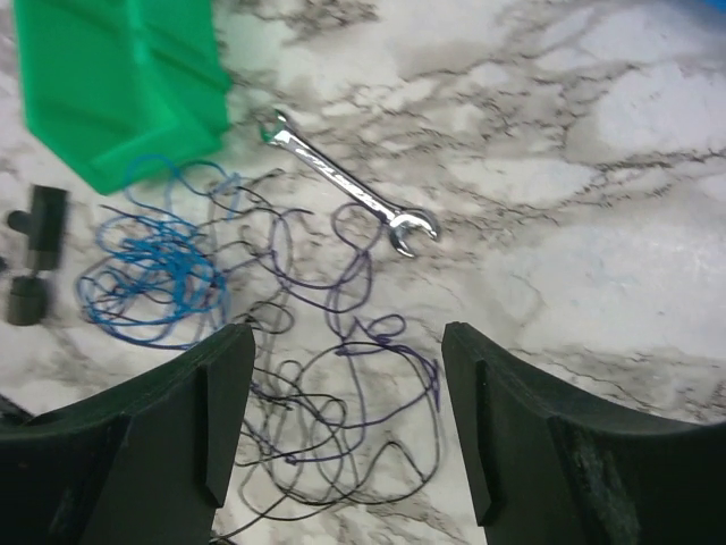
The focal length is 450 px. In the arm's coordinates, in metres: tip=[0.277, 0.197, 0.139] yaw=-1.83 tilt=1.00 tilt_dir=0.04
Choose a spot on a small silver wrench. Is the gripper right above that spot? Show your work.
Small silver wrench: at (399, 218)
Going straight down, the gripper lands at: (445, 319)
Offset right in the picture ≈ -0.024 m
Offset up in the picture ≈ 0.061 m
Picture right, in the arm's axes = (cos(yaw), sin(yaw)) = (cos(-1.83), sin(-1.83)) = (-0.256, -0.967)
Picture up, in the arm's axes = (-sin(yaw), cos(yaw)) = (0.967, -0.256)
Move = offset right · picture right + offset up · picture up = -0.024 · (-0.256, -0.967) + 0.061 · (0.967, -0.256) = (0.065, 0.008) m
Target = tip + move = (0.277, 0.197) + (0.065, 0.008) = (0.342, 0.205) m
Length of the move = √(0.065² + 0.008²) = 0.065 m
Lined up (within 0.02 m)? 0.065 ≥ 0.02, so no
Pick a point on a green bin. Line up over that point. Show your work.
Green bin: at (125, 80)
Going straight down, the gripper lands at: (445, 319)
Offset right in the picture ≈ -0.259 m
Offset up in the picture ≈ 0.197 m
Picture right, in the arm's axes = (cos(yaw), sin(yaw)) = (cos(-1.83), sin(-1.83)) = (-0.256, -0.967)
Picture up, in the arm's axes = (-sin(yaw), cos(yaw)) = (0.967, -0.256)
Move = offset right · picture right + offset up · picture up = -0.259 · (-0.256, -0.967) + 0.197 · (0.967, -0.256) = (0.257, 0.200) m
Target = tip + move = (0.277, 0.197) + (0.257, 0.200) = (0.534, 0.397) m
Length of the move = √(0.257² + 0.200²) = 0.326 m
Lined up to begin with (within 0.02 m)? 0.326 ≥ 0.02, so no
